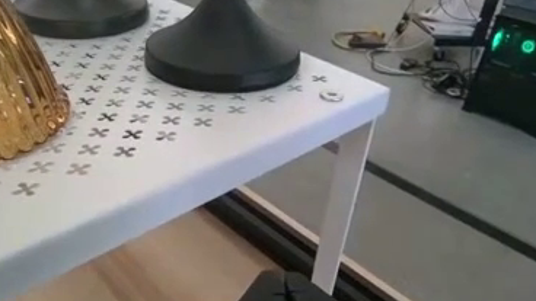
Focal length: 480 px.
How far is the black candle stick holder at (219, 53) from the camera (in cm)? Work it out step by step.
Physical size ≈ 4.9 cm
Edge pixels: (157, 76), (255, 13)
Apparent size = √((255 − 157)² + (76 − 13)²) = 117 px
Depth = focal length × physical size ÷ apparent size = 480 × 4.9 ÷ 117 = 20.1 cm
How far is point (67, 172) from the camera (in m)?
0.14
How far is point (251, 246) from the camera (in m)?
0.34
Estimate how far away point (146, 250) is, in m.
0.34
